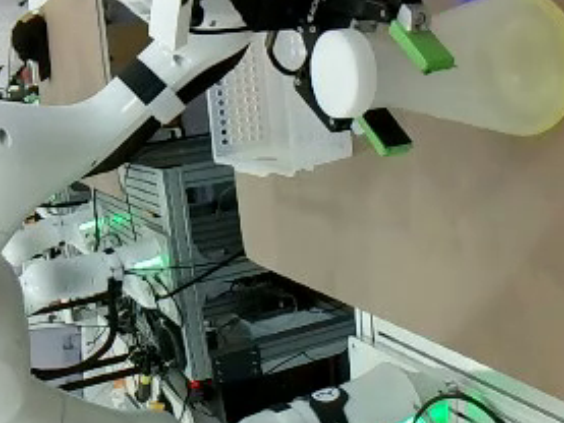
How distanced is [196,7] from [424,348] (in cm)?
57.9

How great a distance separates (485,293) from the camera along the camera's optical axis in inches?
23.48

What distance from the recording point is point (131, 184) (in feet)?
6.963

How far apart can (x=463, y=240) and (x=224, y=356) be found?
1467 millimetres

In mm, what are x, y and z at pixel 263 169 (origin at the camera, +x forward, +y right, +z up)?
(772, -19, 44)

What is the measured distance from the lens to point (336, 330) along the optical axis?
225.6cm

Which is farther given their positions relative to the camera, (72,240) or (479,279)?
(72,240)

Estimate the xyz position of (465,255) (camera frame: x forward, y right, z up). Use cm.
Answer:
(61.5, 15.5, -3.6)

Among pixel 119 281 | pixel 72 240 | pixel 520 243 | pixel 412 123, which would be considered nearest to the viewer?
pixel 520 243

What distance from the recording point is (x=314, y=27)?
1.544ft

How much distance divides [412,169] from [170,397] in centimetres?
156.3

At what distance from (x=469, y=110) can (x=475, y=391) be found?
48.3cm

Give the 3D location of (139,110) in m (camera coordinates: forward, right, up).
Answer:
(0.624, -0.121, 0.087)

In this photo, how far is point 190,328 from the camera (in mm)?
1906

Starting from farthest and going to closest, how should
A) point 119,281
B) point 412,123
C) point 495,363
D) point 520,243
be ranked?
point 119,281 → point 412,123 → point 495,363 → point 520,243

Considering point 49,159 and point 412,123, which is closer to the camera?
point 49,159

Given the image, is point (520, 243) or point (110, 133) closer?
point (520, 243)

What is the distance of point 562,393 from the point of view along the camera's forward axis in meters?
0.527

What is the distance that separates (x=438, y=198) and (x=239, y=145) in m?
0.327

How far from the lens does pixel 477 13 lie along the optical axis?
0.457m

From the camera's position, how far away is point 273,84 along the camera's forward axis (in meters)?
0.879

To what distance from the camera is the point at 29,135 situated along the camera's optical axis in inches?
22.33

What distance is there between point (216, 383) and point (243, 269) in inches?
13.22
